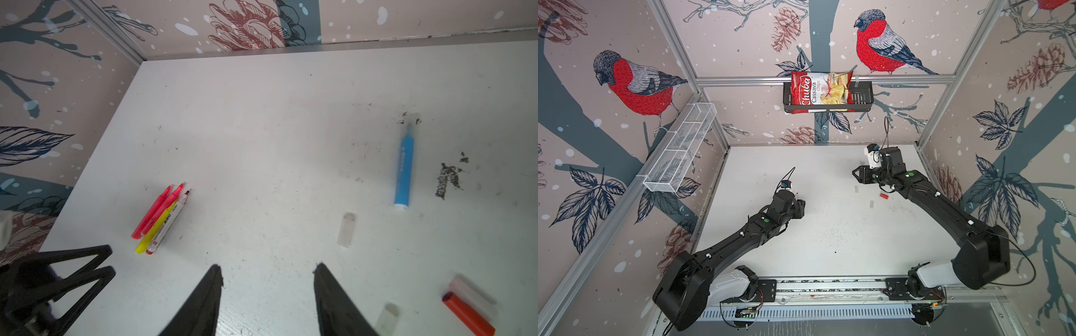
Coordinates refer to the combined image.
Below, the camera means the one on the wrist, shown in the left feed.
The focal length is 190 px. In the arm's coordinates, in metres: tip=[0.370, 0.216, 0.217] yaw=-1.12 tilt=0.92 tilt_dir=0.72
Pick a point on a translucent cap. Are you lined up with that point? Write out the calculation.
Translucent cap: at (471, 290)
Spot straight below the gripper: (312, 259)
Offset right in the picture ≈ 0.173 m
Offset up in the picture ≈ -0.029 m
Picture right, in the arm's axes = (cos(yaw), sin(yaw)) = (cos(-1.12), sin(-1.12)) = (0.436, -0.900)
Picture up, in the arm's axes = (-sin(yaw), cos(yaw)) = (0.900, 0.436)
Move = offset right × picture right + offset up × picture up = 0.173 × (0.436, -0.900) + (-0.029) × (0.900, 0.436) = (0.049, -0.168) m
Target = tip + move = (0.370, 0.216) + (0.049, -0.168) = (0.419, 0.048) m
Distance to move = √(0.049² + (-0.168)²) = 0.175 m
Lined up (within 0.02 m)? 0.175 ≥ 0.02, so no
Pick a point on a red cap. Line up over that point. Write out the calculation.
Red cap: at (469, 316)
Spot straight below the gripper: (312, 259)
Offset right in the picture ≈ 0.158 m
Offset up in the picture ≈ -0.049 m
Picture right, in the arm's axes = (cos(yaw), sin(yaw)) = (cos(-1.12), sin(-1.12)) = (0.436, -0.900)
Picture up, in the arm's axes = (-sin(yaw), cos(yaw)) = (0.900, 0.436)
Move = offset right × picture right + offset up × picture up = 0.158 × (0.436, -0.900) + (-0.049) × (0.900, 0.436) = (0.025, -0.164) m
Target = tip + move = (0.370, 0.216) + (0.025, -0.164) = (0.395, 0.052) m
Distance to move = √(0.025² + (-0.164)²) = 0.166 m
Lined up before moving (within 0.02 m)? 0.166 ≥ 0.02, so no
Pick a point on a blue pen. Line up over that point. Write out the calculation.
Blue pen: at (404, 171)
Spot straight below the gripper: (312, 259)
Offset right in the picture ≈ 0.136 m
Offset up in the picture ≈ 0.103 m
Picture right, in the arm's axes = (cos(yaw), sin(yaw)) = (cos(-1.12), sin(-1.12)) = (0.436, -0.900)
Picture up, in the arm's axes = (-sin(yaw), cos(yaw)) = (0.900, 0.436)
Move = offset right × picture right + offset up × picture up = 0.136 × (0.436, -0.900) + 0.103 × (0.900, 0.436) = (0.152, -0.077) m
Target = tip + move = (0.370, 0.216) + (0.152, -0.077) = (0.522, 0.139) m
Distance to move = √(0.152² + (-0.077)²) = 0.170 m
Lined up before moving (within 0.02 m)? 0.170 ≥ 0.02, so no
